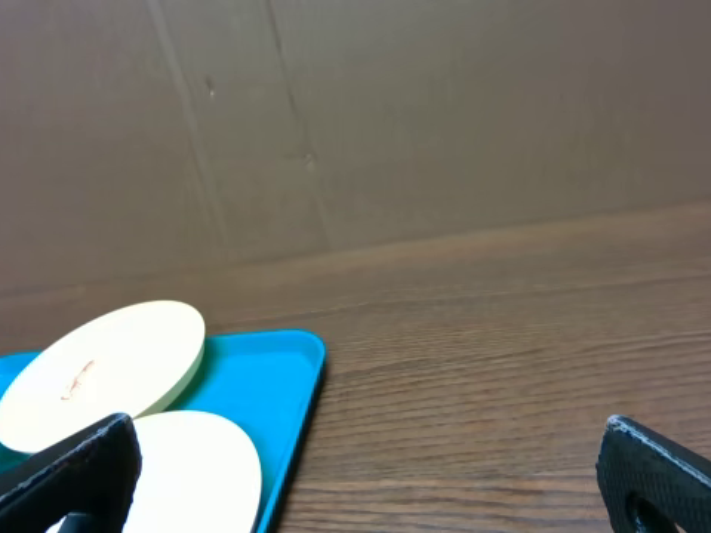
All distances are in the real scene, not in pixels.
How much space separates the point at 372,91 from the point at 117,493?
0.531 metres

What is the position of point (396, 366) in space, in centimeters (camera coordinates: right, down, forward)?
(3.4, 8.3, 39.9)

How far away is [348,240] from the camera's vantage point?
0.646 m

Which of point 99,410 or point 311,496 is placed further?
point 99,410

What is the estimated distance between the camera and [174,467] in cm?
34.5

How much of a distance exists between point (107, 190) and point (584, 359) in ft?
2.077

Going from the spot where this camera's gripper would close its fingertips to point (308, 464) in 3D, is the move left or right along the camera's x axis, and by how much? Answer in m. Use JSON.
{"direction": "left", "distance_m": 0.033}

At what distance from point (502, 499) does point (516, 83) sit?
43.1cm

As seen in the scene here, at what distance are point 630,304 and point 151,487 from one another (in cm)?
39.9

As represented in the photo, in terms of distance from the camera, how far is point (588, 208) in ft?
1.869

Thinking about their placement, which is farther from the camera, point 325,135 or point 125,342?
point 325,135

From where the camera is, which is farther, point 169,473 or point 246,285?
point 246,285

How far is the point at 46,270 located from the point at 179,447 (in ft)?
1.804

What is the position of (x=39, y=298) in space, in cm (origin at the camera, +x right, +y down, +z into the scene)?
(-47.6, 4.8, 73.0)

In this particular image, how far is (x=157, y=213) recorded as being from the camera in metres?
0.678

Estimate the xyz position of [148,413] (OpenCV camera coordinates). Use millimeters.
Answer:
(-166, 119, 389)

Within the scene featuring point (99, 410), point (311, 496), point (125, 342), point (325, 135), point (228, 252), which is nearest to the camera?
point (311, 496)

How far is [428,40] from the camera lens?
52.1cm

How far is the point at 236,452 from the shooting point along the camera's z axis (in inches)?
12.70

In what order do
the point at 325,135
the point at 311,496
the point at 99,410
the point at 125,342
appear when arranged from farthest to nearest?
1. the point at 325,135
2. the point at 125,342
3. the point at 99,410
4. the point at 311,496

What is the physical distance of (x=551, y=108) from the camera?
0.529 meters

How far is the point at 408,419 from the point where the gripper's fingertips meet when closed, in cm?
26.1

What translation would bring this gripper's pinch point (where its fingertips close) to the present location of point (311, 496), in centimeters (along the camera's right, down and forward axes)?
(-2.9, 11.0, 20.8)

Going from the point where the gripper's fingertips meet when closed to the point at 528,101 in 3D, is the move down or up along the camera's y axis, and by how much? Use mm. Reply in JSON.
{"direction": "up", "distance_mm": 219}

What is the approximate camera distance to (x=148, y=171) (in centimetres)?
65.1

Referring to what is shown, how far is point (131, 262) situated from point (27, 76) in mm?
274

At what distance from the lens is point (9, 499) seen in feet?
0.209
